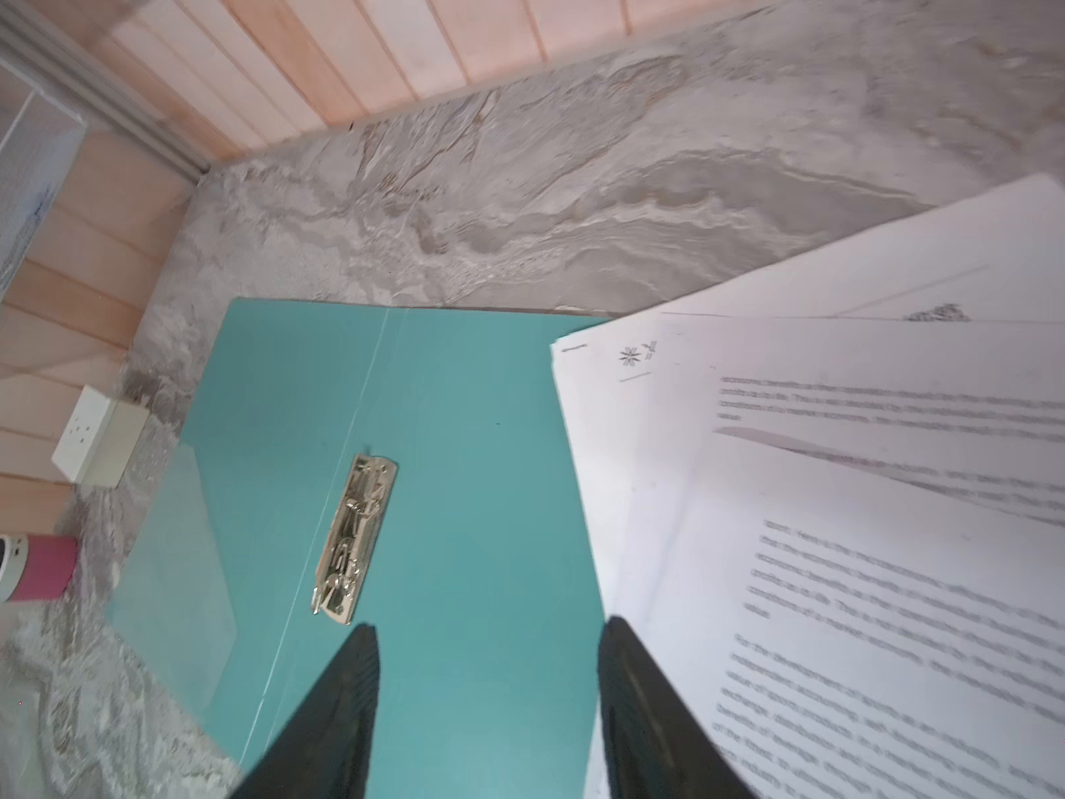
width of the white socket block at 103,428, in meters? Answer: Maybe 0.08 m.
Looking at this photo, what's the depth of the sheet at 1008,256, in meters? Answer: About 0.18 m from the camera.
